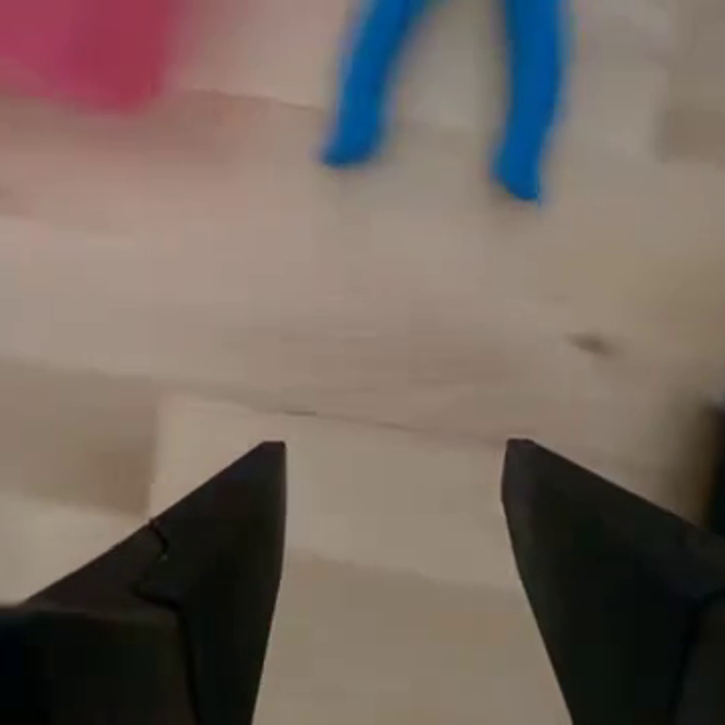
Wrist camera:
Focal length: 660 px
How far off are the gripper fingertips from the blue-handled pliers @ (381, 41) in centimetres? Number only.
Answer: 13.8
